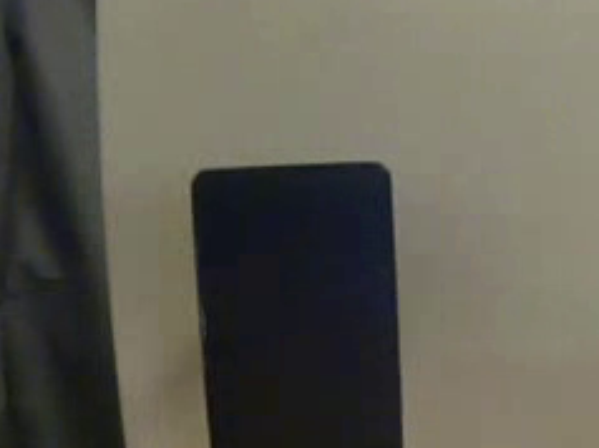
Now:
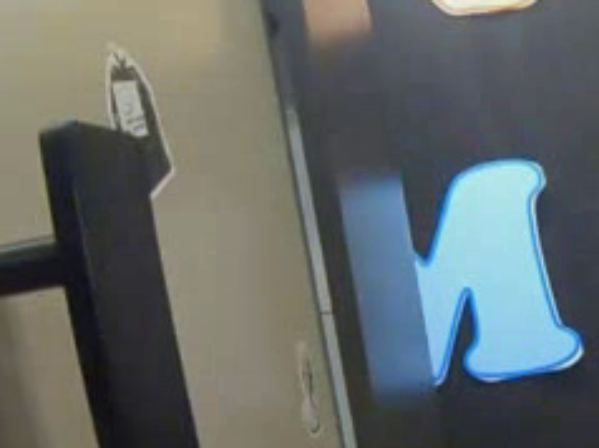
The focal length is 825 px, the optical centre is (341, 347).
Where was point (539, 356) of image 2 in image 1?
out of view
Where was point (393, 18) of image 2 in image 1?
out of view
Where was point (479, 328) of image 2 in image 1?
out of view
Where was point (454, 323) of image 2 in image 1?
out of view
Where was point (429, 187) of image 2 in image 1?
out of view
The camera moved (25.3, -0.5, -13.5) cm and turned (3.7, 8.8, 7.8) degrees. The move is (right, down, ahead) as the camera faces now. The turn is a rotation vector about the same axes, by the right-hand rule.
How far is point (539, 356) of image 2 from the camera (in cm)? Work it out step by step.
In image 1: out of view, so can't triangulate
Estimated depth ~ 101.7 cm
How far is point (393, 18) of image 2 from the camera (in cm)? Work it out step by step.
In image 1: out of view, so can't triangulate
Estimated depth ~ 104.5 cm
